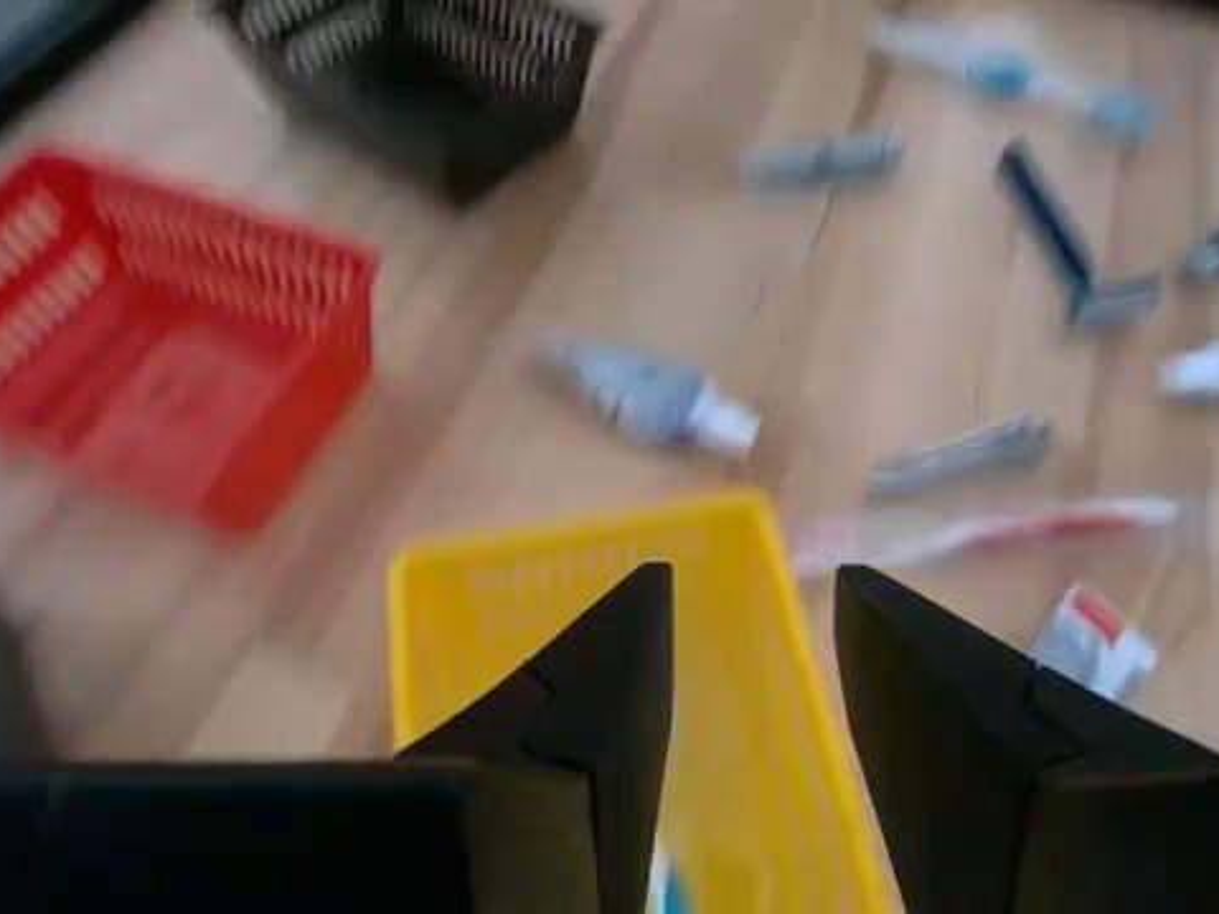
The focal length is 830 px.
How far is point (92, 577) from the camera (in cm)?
28.3
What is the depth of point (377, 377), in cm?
33.1
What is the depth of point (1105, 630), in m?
0.294
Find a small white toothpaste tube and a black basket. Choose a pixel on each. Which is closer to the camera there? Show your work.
Small white toothpaste tube: pixel (659, 397), depth ≈ 31.5 cm
Black basket: pixel (443, 79), depth ≈ 42.9 cm
Comparison: 31.5 < 42.9
Closer to the camera: small white toothpaste tube
